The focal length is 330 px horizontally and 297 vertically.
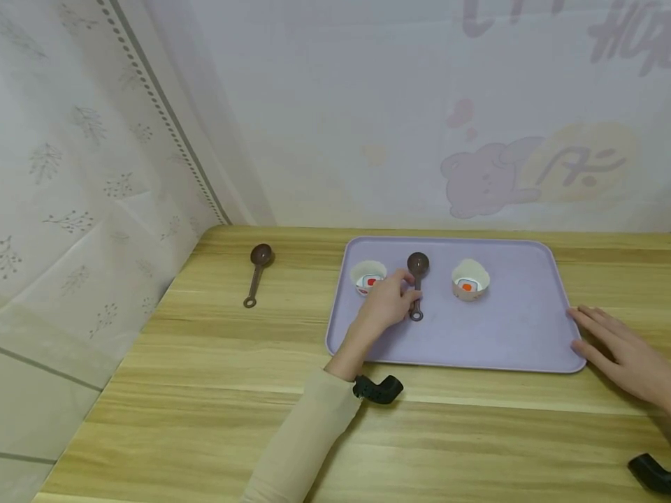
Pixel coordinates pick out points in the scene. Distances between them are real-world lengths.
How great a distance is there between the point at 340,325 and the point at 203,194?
380 millimetres

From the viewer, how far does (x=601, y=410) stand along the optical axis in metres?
0.382

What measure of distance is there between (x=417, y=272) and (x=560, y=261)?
0.264m

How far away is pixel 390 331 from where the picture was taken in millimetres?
508

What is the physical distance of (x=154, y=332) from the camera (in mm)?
581

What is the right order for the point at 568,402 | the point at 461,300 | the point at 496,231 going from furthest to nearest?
the point at 496,231
the point at 461,300
the point at 568,402

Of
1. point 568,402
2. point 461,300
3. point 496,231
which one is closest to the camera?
point 568,402

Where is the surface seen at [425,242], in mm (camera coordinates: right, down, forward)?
(171, -18, 603)

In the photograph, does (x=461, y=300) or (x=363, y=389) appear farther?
(x=461, y=300)

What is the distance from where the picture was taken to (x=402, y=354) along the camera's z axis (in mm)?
480

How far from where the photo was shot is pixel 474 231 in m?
0.588

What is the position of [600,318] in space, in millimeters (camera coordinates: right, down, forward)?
(398, 113, 440)

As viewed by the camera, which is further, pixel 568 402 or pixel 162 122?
pixel 162 122

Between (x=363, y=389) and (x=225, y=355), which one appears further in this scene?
(x=225, y=355)

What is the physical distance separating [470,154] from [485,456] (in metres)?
0.452

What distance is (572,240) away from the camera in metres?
0.557

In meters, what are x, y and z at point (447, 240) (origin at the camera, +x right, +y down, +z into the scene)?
(0.214, -0.023, 0.602)

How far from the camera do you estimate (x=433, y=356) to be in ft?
1.537

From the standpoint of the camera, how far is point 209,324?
57.2cm

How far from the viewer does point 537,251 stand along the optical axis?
0.547 meters

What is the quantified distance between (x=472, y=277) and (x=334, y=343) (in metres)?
0.251

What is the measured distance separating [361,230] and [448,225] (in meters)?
0.173

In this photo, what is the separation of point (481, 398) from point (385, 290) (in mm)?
205
